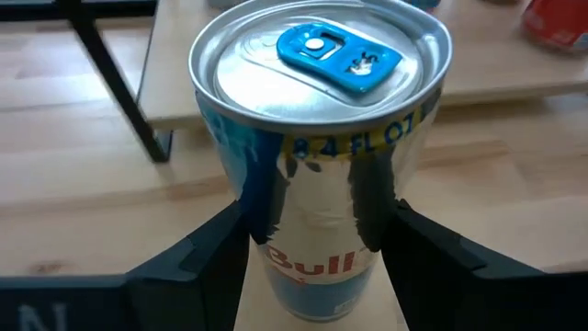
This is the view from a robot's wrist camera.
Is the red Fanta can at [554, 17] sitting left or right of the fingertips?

right

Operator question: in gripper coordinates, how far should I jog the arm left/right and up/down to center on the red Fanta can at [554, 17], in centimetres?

18.8 cm to the right, 8.1 cm up

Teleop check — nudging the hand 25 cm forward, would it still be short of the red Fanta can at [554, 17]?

no

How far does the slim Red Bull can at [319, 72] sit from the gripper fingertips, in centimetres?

approximately 5.9 cm

